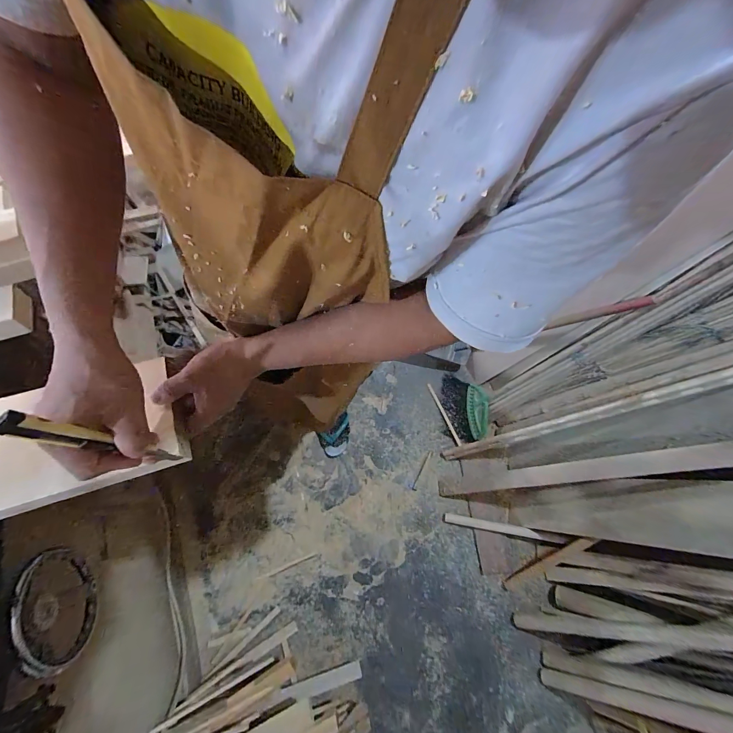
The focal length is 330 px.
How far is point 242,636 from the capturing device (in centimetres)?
97.3

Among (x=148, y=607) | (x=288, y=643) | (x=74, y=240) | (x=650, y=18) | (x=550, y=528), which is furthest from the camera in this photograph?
(x=550, y=528)

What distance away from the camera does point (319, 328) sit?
1.249 ft

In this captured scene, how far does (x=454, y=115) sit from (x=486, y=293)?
5.49 inches

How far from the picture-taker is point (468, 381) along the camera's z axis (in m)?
1.38

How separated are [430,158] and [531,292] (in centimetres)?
13.4

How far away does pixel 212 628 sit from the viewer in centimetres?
97.4

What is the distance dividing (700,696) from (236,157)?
4.794 feet

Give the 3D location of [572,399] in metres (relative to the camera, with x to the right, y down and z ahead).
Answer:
(0.705, 0.114, 1.119)

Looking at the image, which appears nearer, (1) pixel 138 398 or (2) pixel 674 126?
(2) pixel 674 126

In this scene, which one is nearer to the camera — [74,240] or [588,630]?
[74,240]

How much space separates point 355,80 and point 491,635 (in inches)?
53.05

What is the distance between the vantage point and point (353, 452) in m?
1.23

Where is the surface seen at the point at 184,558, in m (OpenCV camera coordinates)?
(-0.587, 0.619, 1.055)

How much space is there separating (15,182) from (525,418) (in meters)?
1.32

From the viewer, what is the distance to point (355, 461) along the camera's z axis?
121.8 centimetres

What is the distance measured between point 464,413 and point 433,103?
124.8cm

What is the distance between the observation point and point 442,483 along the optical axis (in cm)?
118.7

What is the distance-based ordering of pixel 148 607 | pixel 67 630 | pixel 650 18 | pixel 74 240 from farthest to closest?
pixel 148 607, pixel 67 630, pixel 74 240, pixel 650 18

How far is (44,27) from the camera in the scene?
0.22 metres

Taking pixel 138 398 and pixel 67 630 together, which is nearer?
pixel 138 398

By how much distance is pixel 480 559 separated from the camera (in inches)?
42.94

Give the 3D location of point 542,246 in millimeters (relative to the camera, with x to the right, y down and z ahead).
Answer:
(113, -78, 211)
